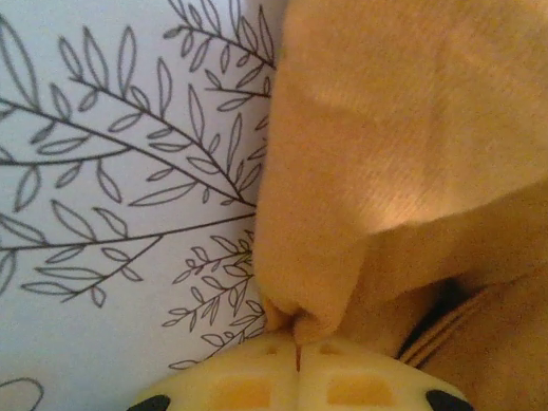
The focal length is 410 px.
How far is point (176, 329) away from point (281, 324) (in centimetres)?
2.6

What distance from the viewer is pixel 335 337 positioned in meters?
0.085

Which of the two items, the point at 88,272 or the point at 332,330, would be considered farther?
the point at 332,330

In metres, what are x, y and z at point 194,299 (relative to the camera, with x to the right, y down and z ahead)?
(-0.013, 0.016, 0.070)

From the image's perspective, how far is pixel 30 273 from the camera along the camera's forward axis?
0.049 m

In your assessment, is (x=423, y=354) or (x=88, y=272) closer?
(x=88, y=272)

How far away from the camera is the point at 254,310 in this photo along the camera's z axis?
8.3 cm

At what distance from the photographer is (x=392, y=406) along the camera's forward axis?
6.2 cm

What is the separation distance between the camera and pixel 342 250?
66mm

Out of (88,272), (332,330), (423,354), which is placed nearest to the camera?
(88,272)

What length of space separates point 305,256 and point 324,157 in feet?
0.055

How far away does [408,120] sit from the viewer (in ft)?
0.187

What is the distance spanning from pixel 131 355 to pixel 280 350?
0.093 ft

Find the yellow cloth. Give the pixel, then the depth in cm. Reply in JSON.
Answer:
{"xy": [422, 100], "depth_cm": 5.6}

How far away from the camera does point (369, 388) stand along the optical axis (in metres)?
0.072

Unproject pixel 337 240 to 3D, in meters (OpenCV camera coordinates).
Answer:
(0.010, 0.005, 0.064)

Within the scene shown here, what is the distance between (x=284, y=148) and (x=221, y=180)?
1.1cm

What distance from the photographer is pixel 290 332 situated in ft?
0.288
